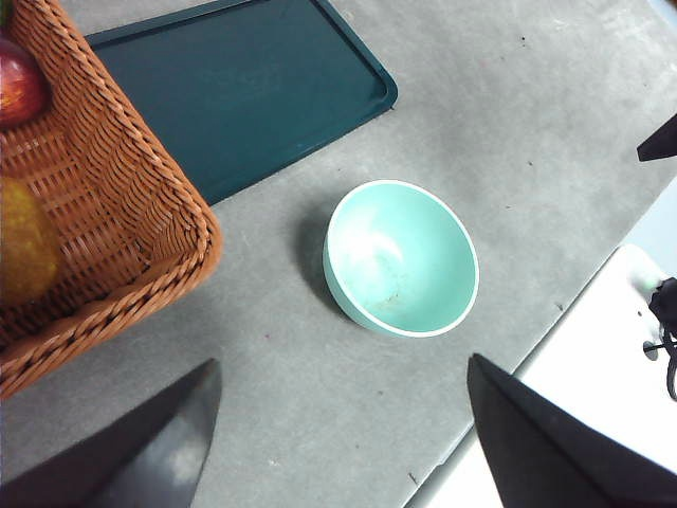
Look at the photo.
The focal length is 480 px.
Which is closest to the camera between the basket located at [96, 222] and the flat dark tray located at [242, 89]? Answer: basket
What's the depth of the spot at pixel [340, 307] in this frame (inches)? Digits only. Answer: 14.5
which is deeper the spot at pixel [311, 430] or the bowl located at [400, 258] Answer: bowl located at [400, 258]
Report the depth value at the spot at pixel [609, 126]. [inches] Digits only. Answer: 23.9
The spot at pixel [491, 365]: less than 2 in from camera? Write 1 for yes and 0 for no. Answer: 0
